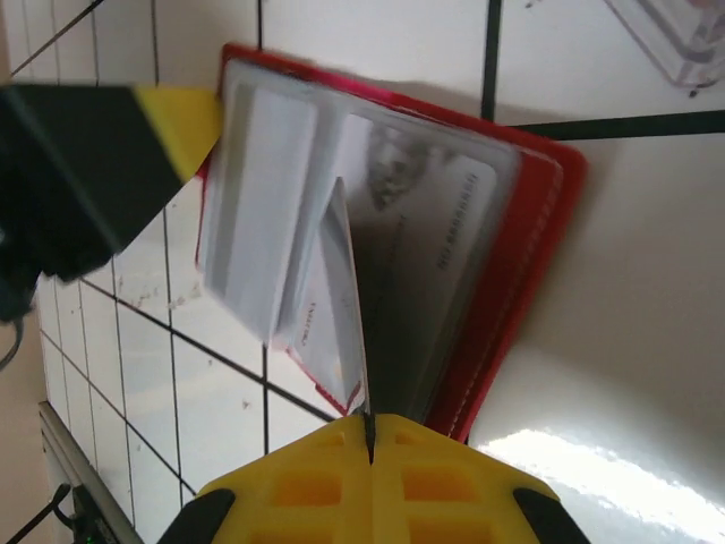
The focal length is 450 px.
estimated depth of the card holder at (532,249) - 10.5 centimeters
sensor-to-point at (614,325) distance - 9.6 centimeters
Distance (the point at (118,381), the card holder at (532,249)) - 35.5 centimeters
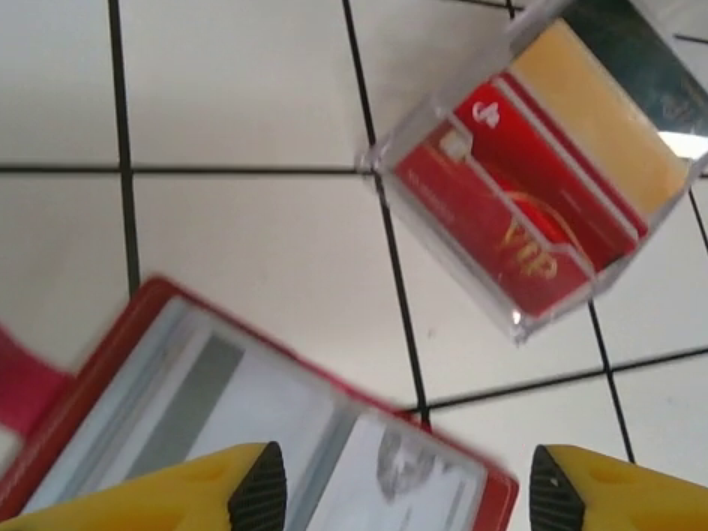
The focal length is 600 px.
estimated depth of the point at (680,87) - 23.8 centimeters
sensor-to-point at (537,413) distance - 24.9 centimeters
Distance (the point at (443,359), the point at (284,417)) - 7.1 centimeters
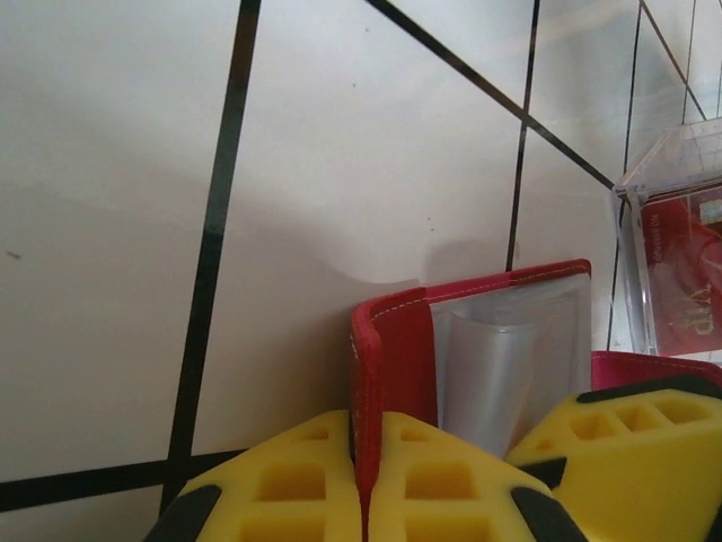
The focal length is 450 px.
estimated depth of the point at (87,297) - 6.4 centimeters
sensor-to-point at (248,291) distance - 8.2 centimeters
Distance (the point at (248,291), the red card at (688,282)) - 22.3 centimeters
